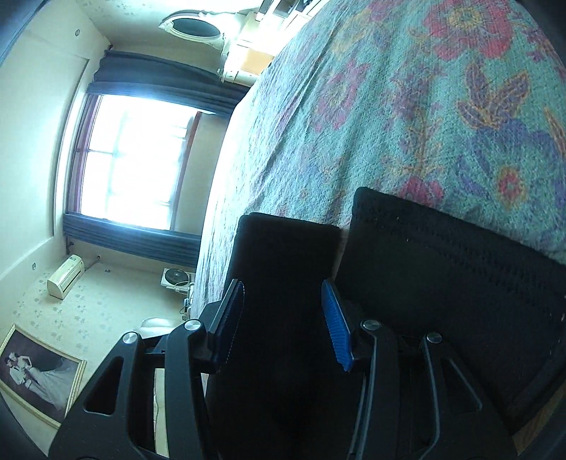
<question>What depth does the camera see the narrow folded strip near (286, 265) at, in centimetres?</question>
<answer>I'd say 15.3 centimetres.</answer>
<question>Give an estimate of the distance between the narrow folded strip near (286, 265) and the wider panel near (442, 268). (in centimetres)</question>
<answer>Just about 10.2 centimetres.</answer>
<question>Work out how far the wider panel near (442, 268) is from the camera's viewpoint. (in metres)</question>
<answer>0.082 metres, roughly.</answer>
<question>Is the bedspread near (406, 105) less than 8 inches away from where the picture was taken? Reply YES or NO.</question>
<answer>YES.</answer>
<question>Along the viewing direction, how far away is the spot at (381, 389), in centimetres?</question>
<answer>Looks like 4.6 centimetres.</answer>
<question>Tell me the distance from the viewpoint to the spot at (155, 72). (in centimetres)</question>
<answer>Depth: 203.6 centimetres.</answer>
